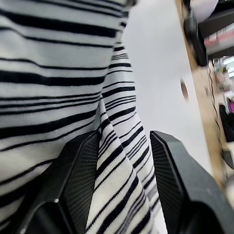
closer one (the spot at (51,166), the spot at (66,37)): spot at (51,166)
direct distance the spot at (66,37)–the spot at (122,80) (cm): 5.4
closer: the spot at (12,57) or the spot at (122,80): spot at (12,57)
lens-to-spot at (178,141) distance (cm): 7.4
